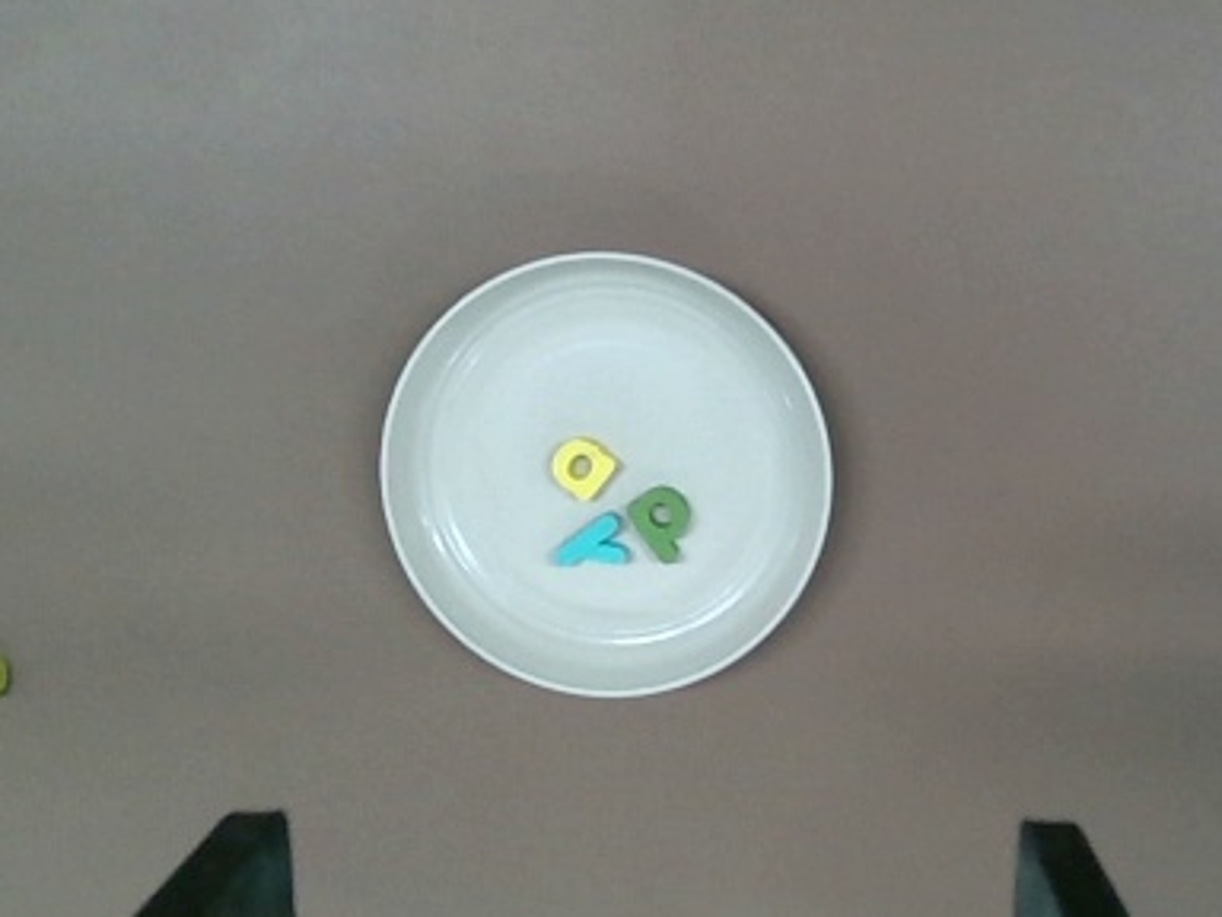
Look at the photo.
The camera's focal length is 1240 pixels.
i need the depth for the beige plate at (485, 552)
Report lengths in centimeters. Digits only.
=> 56
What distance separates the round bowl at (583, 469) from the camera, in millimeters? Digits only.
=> 555
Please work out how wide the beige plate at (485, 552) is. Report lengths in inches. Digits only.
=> 8
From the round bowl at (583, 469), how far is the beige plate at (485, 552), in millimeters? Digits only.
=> 60
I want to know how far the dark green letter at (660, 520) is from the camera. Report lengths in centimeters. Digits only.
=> 56
